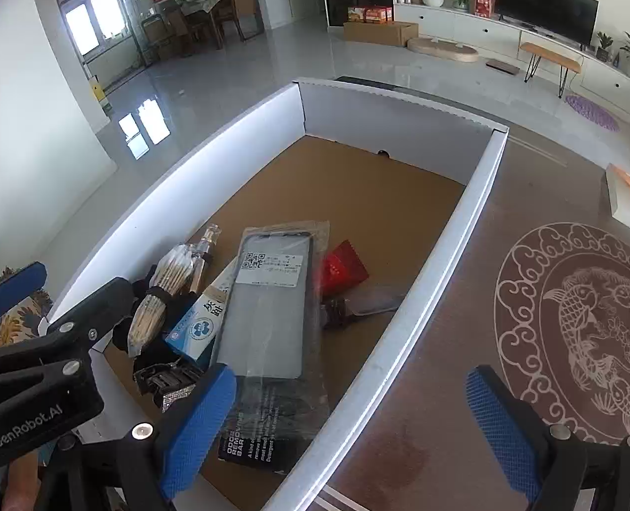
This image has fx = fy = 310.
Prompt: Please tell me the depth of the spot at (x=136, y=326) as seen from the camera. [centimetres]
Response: Approx. 23.9 cm.

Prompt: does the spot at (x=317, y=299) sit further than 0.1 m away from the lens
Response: Yes.

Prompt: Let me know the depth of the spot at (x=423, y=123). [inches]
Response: Approx. 13.1 in.

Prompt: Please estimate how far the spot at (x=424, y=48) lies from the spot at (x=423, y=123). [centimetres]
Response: Approx. 239.0 cm.

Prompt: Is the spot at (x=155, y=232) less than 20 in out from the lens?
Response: Yes.

